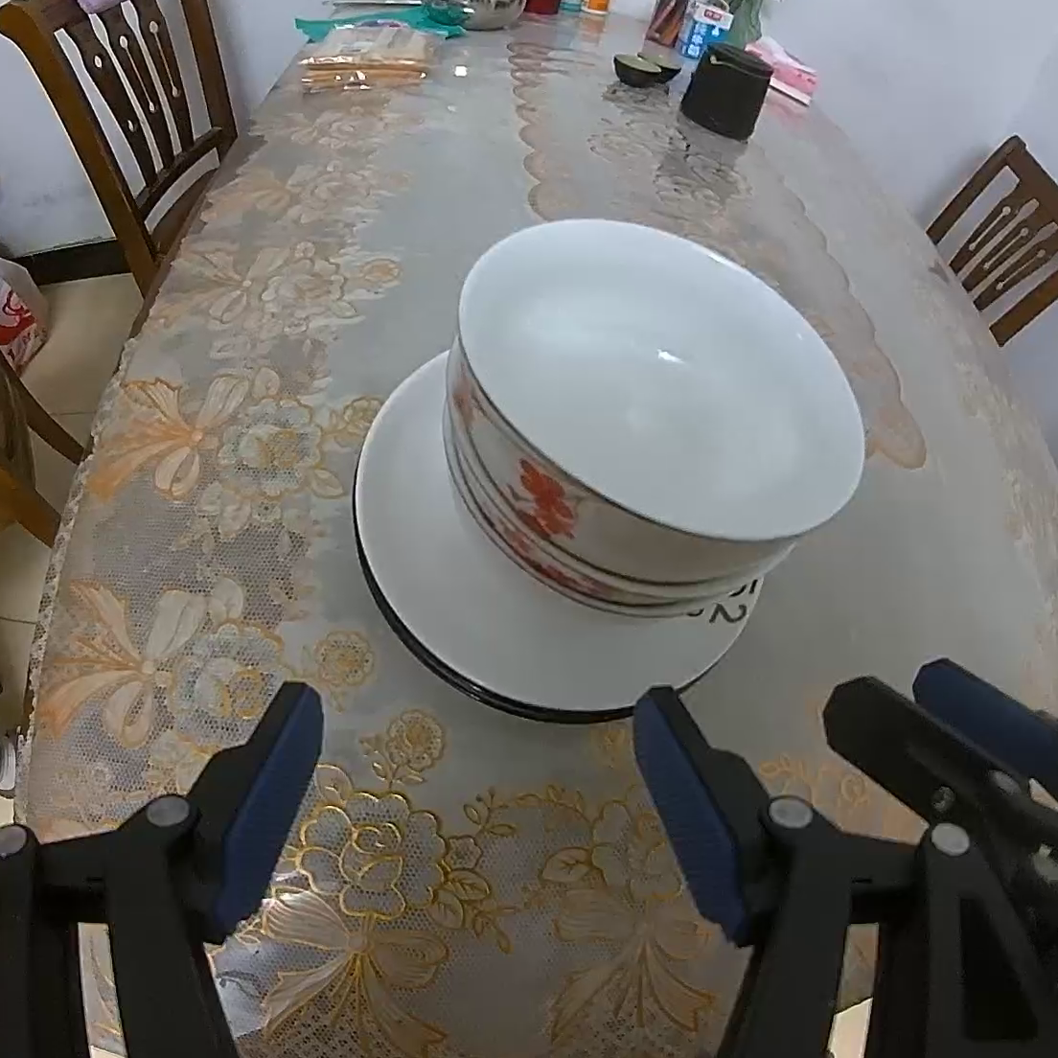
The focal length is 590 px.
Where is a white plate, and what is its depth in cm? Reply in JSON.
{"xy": [495, 632], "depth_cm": 20.7}
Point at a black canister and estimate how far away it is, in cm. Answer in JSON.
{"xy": [729, 83], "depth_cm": 45.6}
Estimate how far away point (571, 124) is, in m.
0.467
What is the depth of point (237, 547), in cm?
25.7
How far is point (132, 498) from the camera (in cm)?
26.1
